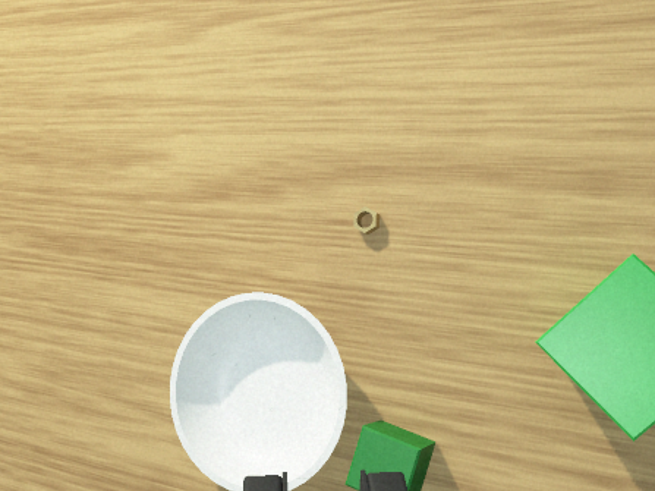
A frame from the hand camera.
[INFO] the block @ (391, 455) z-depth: 249 mm
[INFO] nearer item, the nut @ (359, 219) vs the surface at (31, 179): the nut @ (359, 219)
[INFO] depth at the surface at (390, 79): 294 mm
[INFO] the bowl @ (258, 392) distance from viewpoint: 294 mm
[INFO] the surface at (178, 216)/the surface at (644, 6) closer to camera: the surface at (644, 6)
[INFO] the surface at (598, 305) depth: 214 mm
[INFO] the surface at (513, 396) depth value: 258 mm
